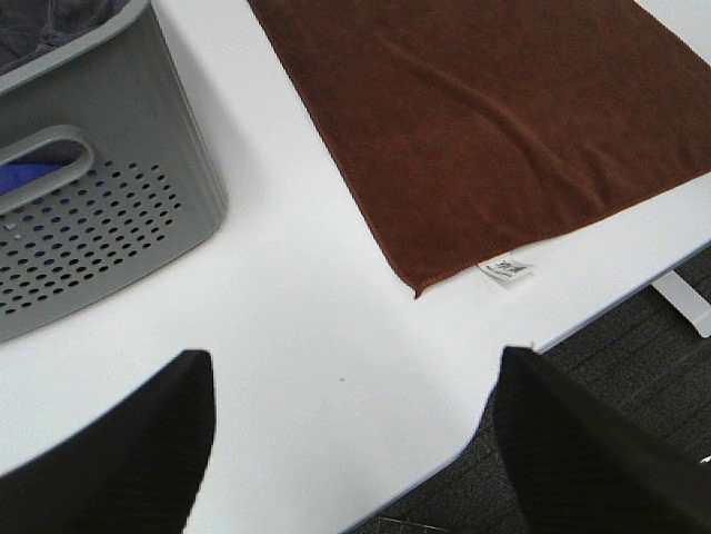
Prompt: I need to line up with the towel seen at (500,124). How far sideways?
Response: 12.8 centimetres to the right

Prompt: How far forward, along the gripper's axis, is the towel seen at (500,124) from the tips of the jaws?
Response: 36.3 centimetres

